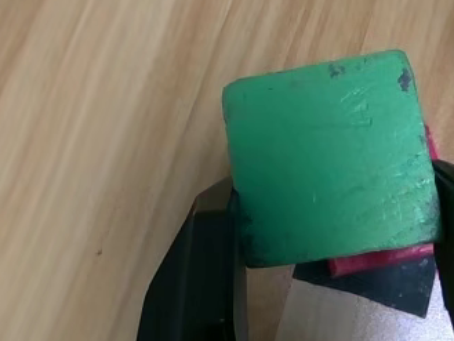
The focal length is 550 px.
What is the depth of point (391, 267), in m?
0.197
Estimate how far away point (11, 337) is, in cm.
19.9
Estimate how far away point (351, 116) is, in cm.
11.7
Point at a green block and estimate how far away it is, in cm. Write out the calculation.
Pixel: (331, 158)
Endpoints: (232, 177), (427, 144)
Span in the image = √((427 - 232)² + (177 - 144)²) = 198 px
Real span ≈ 4.2 cm
Distance from the camera = focal length × real span / span in the image = 550 × 4.2 / 198 = 11.7 cm
